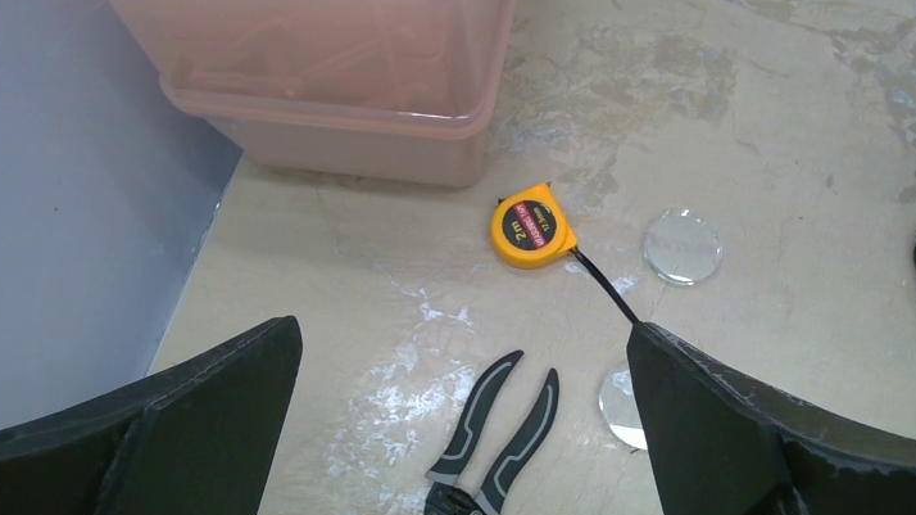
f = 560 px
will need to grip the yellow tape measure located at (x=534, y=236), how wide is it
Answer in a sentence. That'd be about 5.6 centimeters.
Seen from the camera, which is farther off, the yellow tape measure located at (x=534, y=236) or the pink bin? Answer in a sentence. The yellow tape measure is further away.
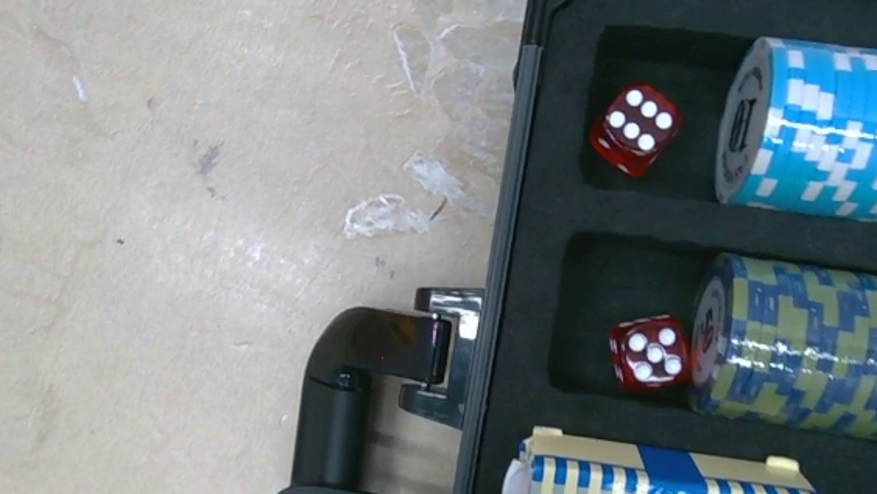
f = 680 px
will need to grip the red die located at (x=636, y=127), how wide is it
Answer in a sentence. That'd be about 2.1 centimeters.
